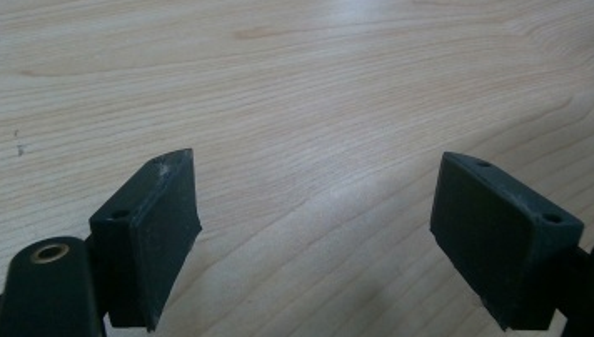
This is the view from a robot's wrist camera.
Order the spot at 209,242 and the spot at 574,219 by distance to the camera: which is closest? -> The spot at 574,219
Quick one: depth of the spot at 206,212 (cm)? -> ~12.0 cm
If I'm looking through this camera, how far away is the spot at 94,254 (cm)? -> ~6.5 cm
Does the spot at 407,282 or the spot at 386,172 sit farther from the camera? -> The spot at 386,172
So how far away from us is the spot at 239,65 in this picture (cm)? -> ~16.3 cm
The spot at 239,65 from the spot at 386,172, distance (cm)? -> ~8.0 cm
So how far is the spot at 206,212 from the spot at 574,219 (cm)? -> ~9.7 cm
